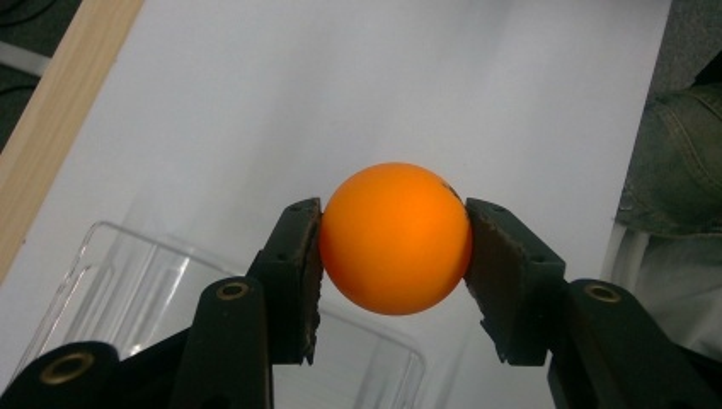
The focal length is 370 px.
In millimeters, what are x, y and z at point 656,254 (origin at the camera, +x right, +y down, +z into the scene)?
(291, 49, 361)

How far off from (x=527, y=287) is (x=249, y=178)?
1.041 ft

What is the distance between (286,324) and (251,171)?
0.983 feet

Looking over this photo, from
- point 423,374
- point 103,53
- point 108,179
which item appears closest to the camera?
point 423,374

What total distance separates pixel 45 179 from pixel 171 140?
0.473 ft

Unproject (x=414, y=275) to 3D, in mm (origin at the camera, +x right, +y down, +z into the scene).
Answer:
(11, 15, 77)

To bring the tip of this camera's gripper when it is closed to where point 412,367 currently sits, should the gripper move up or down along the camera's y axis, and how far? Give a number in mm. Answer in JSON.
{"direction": "down", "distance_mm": 127}

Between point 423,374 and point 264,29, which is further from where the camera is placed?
point 264,29

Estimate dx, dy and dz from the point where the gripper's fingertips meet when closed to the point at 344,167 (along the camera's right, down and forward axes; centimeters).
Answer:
(-2.5, -4.1, 22.8)

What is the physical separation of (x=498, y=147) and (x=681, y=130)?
21.1cm

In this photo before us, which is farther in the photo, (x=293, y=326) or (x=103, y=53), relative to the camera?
(x=103, y=53)

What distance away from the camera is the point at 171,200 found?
35.3 cm

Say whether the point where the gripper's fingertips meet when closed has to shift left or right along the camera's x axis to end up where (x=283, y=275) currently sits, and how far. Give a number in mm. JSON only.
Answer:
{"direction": "left", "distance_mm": 24}

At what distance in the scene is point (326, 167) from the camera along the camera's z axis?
34.3 centimetres

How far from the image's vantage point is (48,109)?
0.398m

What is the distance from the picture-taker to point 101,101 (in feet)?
1.248

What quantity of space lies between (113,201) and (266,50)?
8.37 inches

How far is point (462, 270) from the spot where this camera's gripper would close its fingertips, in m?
0.033

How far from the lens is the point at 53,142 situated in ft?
1.270

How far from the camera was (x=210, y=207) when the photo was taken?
1.142 ft

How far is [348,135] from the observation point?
1.137ft

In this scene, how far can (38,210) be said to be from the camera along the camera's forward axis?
0.372 m

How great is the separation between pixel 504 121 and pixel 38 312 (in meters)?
0.469

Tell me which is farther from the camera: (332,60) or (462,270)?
(332,60)

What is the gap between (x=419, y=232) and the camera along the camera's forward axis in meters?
0.077

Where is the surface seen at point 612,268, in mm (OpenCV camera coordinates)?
(249, 63, 364)

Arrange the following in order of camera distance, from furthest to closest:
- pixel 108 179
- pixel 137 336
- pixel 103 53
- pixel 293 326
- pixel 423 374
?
1. pixel 103 53
2. pixel 108 179
3. pixel 137 336
4. pixel 423 374
5. pixel 293 326
